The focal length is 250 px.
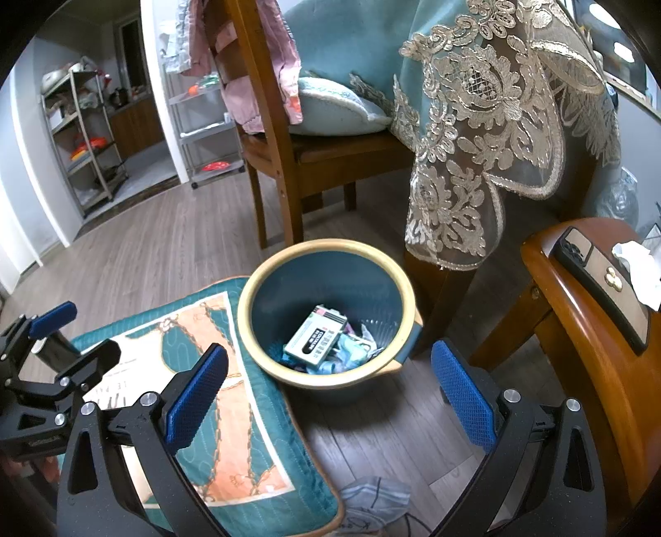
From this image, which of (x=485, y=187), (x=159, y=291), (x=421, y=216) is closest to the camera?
(x=485, y=187)

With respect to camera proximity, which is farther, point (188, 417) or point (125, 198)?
point (125, 198)

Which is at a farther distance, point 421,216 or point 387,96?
point 387,96

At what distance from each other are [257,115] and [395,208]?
72.2cm

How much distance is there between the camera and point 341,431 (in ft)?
1.481

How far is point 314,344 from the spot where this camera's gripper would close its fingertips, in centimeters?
34.7

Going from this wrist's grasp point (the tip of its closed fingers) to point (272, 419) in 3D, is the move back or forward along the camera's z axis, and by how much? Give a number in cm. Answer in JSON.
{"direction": "forward", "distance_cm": 14.2}

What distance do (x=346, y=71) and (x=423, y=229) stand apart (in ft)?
1.109

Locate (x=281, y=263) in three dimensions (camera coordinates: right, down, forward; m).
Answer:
(-0.084, -0.015, 0.431)

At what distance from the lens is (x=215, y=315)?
0.384 m

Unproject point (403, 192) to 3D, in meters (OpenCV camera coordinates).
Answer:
(0.321, -0.356, 1.066)

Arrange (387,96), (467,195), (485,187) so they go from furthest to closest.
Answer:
(387,96) → (467,195) → (485,187)

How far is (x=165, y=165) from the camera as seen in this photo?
1.792m

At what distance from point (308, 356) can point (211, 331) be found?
0.177m

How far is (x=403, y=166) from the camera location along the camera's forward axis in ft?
1.597

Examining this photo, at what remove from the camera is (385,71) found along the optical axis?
0.303 meters

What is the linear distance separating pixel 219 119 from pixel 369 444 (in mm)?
1657

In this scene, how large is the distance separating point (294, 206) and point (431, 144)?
26.9cm

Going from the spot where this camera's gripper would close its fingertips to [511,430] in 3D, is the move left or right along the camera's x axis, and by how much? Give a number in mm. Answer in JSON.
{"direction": "right", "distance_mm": 50}

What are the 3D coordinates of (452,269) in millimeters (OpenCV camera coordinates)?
(167, -5, 323)

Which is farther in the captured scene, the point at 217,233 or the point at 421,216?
the point at 217,233

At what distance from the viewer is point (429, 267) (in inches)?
14.41

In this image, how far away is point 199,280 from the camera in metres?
0.776

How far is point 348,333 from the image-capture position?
53.2 centimetres

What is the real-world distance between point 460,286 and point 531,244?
21.2cm

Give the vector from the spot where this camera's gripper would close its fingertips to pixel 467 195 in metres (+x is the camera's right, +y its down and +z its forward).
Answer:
(0.152, -0.123, 0.117)

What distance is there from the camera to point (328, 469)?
1.295 feet
